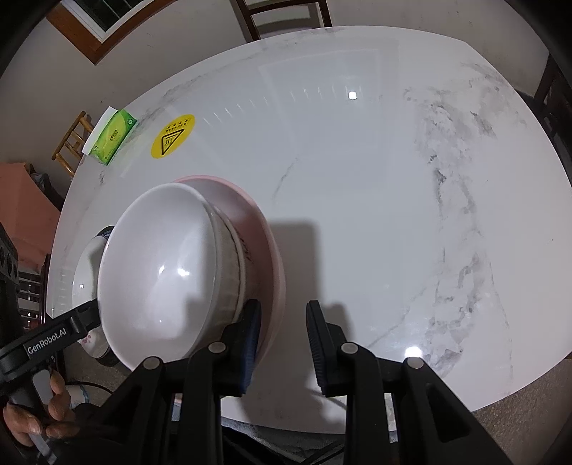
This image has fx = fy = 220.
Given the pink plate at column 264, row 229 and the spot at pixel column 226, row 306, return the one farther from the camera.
pink plate at column 264, row 229
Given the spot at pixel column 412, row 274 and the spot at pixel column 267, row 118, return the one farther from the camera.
spot at pixel column 267, row 118
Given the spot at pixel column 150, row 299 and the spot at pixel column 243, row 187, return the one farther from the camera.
spot at pixel column 243, row 187
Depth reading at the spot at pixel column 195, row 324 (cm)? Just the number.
14.6
